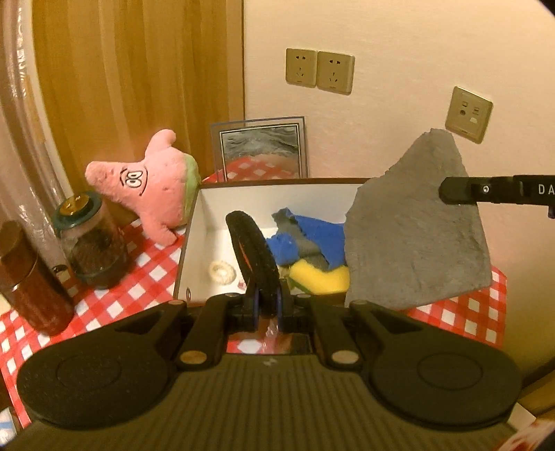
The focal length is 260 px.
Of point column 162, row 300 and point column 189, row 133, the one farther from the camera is point column 189, row 133.
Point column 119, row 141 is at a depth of 44 cm.
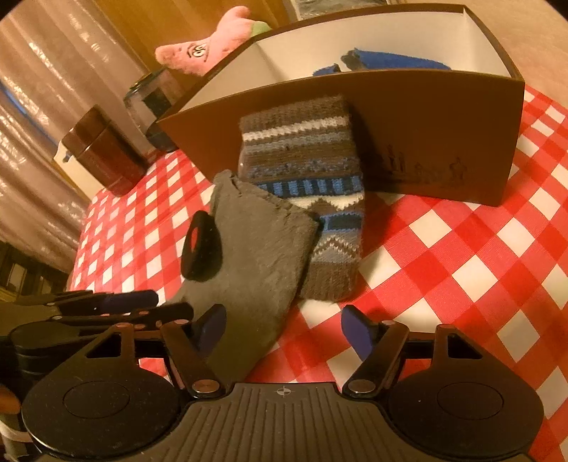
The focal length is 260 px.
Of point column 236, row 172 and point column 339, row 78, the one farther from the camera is point column 236, row 172.
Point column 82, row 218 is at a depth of 138 cm.
